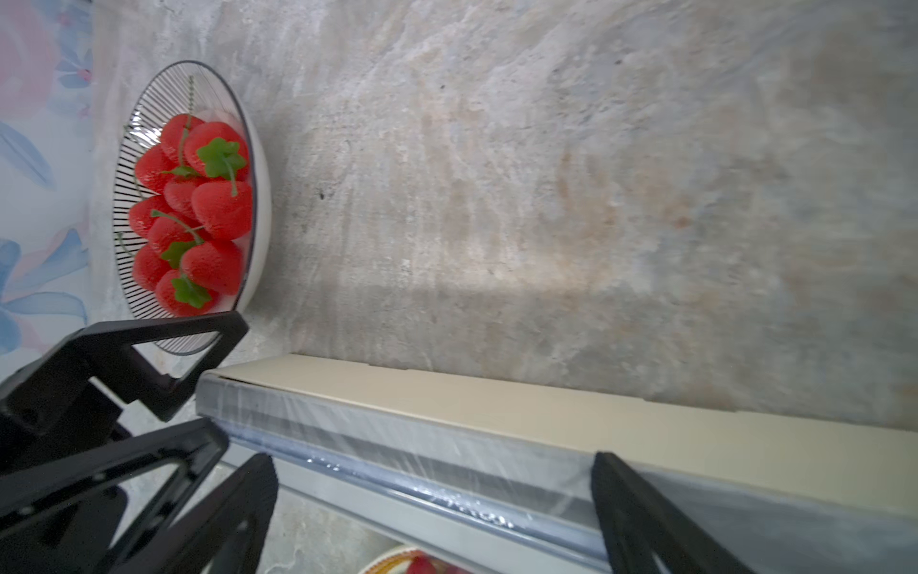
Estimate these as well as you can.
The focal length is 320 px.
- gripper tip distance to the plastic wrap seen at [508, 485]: 29 mm
